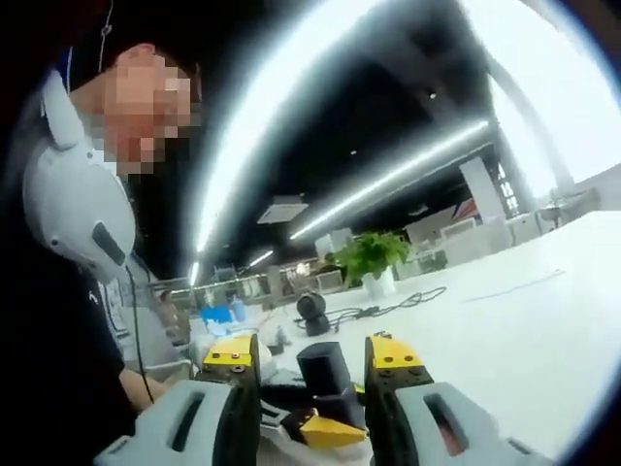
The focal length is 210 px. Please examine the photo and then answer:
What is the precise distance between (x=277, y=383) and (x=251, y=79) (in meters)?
2.112

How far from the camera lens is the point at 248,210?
3.769 meters

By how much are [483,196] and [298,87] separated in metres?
4.081

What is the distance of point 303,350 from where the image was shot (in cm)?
14.4

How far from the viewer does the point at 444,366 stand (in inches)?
8.11

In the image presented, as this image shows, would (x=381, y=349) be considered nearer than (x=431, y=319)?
Yes

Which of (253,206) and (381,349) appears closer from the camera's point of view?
(381,349)

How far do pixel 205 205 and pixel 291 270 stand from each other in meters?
2.899

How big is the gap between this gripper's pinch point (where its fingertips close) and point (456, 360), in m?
0.227

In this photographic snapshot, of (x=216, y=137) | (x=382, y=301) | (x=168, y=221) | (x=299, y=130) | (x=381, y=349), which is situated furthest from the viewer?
(x=168, y=221)

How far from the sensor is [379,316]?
60.3cm

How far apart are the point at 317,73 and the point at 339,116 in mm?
722

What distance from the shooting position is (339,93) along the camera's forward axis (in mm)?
1818

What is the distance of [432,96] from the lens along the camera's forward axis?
1.908 m

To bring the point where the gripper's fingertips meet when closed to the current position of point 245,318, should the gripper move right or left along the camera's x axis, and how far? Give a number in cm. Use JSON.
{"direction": "left", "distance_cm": 53.7}

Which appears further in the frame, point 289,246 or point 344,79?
point 289,246

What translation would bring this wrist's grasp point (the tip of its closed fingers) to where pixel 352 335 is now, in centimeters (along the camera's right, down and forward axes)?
(7.6, 20.1, 37.8)

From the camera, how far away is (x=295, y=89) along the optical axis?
1659mm

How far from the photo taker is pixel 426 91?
1836 millimetres

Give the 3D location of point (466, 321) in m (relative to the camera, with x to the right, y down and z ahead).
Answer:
(0.285, 0.160, 0.303)

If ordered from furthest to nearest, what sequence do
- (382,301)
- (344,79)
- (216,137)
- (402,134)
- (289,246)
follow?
(289,246) → (402,134) → (216,137) → (344,79) → (382,301)

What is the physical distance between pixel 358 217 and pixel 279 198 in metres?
2.185

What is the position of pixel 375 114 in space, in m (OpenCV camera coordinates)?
(0.704, -1.611, 2.214)

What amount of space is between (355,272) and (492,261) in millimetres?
618

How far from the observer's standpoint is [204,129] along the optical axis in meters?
1.756

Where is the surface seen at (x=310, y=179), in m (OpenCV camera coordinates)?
(-0.152, -1.024, 3.373)

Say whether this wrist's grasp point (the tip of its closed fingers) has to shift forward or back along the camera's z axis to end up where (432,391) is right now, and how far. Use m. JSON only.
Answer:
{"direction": "back", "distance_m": 0.081}
